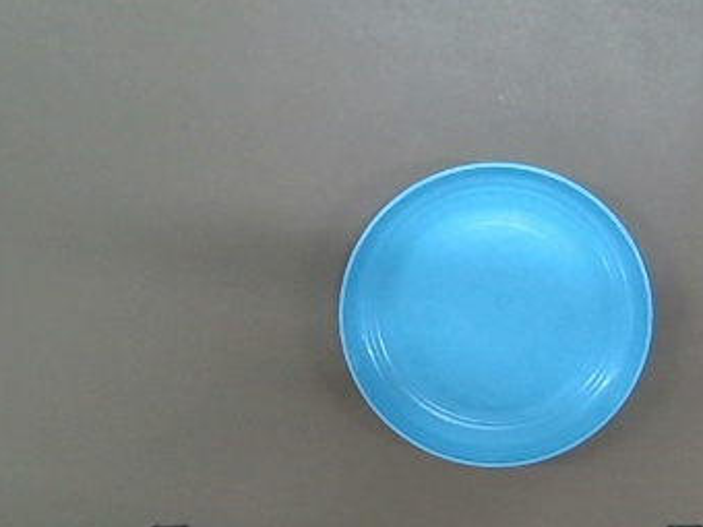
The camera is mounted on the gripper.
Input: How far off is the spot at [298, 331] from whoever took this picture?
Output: Approximately 54.5 cm.
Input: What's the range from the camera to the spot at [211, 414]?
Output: Approximately 56.6 cm.
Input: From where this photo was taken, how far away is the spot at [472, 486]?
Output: Approximately 54.7 cm.
